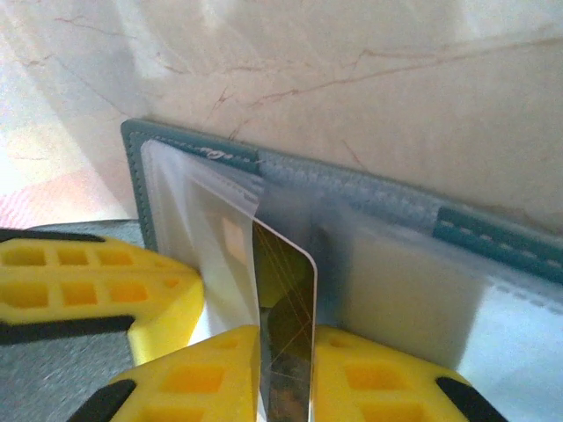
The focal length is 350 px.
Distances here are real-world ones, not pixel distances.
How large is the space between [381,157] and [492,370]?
43 millimetres

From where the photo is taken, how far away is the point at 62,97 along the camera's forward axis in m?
0.14

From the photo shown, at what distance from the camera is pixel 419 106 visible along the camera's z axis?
5.8cm

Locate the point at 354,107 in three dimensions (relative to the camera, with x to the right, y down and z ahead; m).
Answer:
(0.015, -0.020, 0.066)

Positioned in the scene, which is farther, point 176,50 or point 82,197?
point 82,197

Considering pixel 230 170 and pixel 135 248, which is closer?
pixel 230 170

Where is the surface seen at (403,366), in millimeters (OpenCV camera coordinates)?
(25, 30, 67)

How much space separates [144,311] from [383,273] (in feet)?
0.20

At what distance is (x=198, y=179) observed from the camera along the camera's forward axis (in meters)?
0.10

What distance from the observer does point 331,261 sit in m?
0.08

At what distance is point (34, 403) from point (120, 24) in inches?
3.93

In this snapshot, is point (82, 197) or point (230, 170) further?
point (82, 197)

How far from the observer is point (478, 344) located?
61mm

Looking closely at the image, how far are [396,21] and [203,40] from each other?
4.7 cm

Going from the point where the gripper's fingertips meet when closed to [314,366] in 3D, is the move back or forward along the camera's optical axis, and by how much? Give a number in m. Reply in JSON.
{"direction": "back", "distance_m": 0.018}

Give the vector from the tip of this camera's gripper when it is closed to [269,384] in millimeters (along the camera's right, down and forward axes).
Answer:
(-4, 13, 2)

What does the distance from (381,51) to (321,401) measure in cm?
6.2

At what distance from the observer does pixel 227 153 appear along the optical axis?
0.09m

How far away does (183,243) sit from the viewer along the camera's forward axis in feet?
0.39

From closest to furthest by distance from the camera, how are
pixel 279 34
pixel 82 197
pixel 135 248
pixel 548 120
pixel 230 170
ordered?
pixel 548 120
pixel 279 34
pixel 230 170
pixel 135 248
pixel 82 197

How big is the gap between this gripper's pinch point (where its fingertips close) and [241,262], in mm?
24

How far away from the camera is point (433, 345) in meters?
0.07

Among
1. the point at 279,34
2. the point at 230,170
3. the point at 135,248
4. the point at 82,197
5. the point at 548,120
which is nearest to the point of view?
the point at 548,120

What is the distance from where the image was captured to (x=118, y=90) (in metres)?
0.11

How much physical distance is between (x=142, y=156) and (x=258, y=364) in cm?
7.4

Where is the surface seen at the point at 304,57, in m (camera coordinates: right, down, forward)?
(0.005, -0.030, 0.068)

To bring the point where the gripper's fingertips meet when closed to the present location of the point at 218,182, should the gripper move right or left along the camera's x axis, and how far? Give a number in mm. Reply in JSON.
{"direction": "left", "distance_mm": 17}
